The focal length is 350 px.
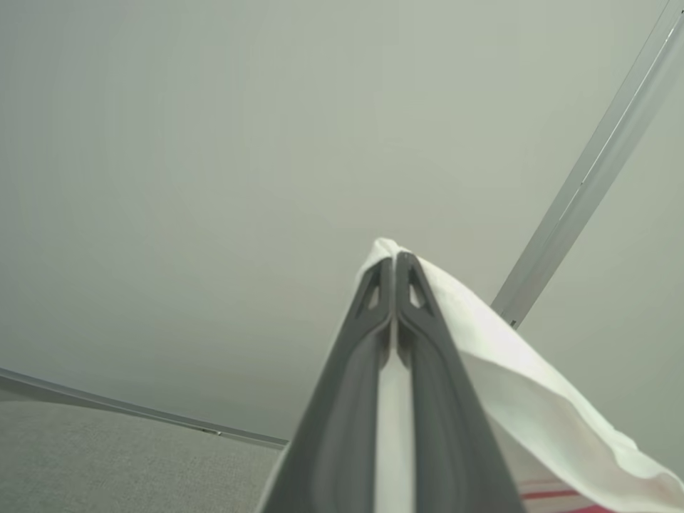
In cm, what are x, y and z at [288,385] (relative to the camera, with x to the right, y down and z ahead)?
(-10.3, 25.1, 69.9)

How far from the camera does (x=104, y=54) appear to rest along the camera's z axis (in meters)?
0.48

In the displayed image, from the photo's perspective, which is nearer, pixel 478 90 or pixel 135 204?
pixel 478 90

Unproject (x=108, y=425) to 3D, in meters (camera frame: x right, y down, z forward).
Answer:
(-0.243, 0.176, 0.387)

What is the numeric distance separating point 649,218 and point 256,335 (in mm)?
722

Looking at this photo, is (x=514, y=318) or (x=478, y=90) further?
(x=514, y=318)

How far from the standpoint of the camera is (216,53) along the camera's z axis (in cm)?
47.8

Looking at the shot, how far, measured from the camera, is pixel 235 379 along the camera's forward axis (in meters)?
0.70

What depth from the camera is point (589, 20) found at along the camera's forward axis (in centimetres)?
43.1

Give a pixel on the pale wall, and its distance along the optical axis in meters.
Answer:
(141, 143), 0.528 meters

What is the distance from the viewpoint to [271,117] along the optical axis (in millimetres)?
508

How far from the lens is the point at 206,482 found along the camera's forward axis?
14.27 inches

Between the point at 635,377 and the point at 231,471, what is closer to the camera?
the point at 231,471

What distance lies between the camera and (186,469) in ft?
1.20

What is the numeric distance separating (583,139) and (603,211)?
130mm

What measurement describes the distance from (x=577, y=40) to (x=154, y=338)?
83.6 centimetres

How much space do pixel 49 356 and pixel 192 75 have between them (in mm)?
582

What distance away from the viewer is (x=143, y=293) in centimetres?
62.8
